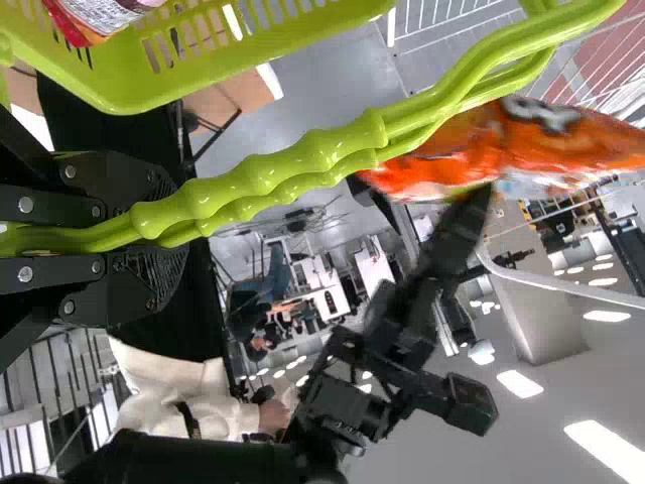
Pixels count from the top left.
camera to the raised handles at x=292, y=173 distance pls 0.140 meters.
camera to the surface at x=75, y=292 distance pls 0.134 meters.
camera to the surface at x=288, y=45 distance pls 0.324 meters.
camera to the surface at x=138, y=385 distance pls 1.055 meters.
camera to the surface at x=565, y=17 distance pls 0.146 meters.
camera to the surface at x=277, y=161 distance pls 0.138 meters.
